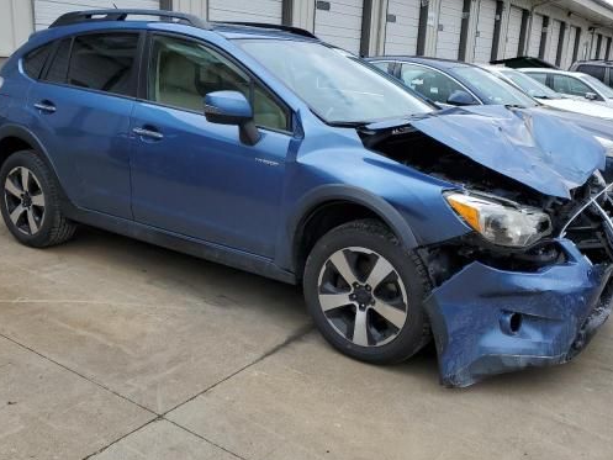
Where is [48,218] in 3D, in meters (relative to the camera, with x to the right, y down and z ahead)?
(-1.82, -0.08, 4.58)

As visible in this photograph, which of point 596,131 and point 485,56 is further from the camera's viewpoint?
point 485,56

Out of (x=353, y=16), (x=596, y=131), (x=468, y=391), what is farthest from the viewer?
(x=353, y=16)

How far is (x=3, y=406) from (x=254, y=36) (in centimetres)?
248

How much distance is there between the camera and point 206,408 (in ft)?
9.32

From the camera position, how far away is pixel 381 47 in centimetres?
1685

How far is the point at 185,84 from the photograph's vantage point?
3.88m

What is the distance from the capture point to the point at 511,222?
9.29 ft

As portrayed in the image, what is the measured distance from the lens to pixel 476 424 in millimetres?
2797

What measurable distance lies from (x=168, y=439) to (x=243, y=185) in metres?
1.43

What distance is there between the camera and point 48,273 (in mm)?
4335

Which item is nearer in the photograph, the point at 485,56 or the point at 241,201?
the point at 241,201

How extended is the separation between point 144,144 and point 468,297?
2.17 metres

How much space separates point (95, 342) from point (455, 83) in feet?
18.4

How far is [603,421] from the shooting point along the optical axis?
286cm

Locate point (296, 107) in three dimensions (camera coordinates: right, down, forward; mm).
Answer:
(-53, -660, 3444)

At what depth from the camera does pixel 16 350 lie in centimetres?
326

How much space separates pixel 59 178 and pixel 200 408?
233 centimetres

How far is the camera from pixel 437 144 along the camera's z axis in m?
3.32

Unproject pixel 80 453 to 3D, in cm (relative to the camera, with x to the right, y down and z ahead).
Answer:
(-87, 86, 251)

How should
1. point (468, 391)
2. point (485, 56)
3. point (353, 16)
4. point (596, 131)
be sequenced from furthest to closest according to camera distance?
point (485, 56) > point (353, 16) > point (596, 131) > point (468, 391)

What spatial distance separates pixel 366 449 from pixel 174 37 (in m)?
2.69

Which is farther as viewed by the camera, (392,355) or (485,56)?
(485,56)
